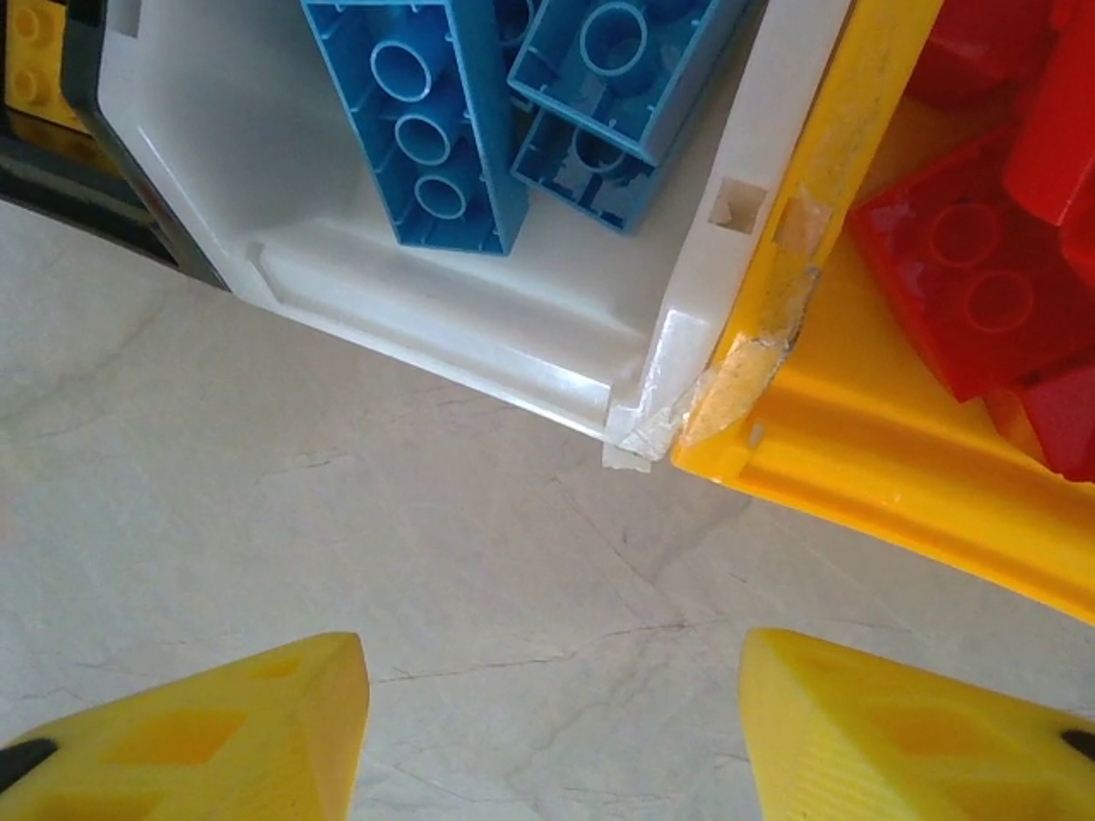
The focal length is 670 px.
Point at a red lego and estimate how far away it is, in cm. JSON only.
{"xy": [989, 303], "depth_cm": 13.9}
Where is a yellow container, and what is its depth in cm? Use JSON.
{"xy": [823, 418], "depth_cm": 14.2}
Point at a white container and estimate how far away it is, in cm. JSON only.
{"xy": [587, 329], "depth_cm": 15.1}
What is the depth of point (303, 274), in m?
0.158
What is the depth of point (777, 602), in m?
0.191
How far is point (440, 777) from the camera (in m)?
0.238
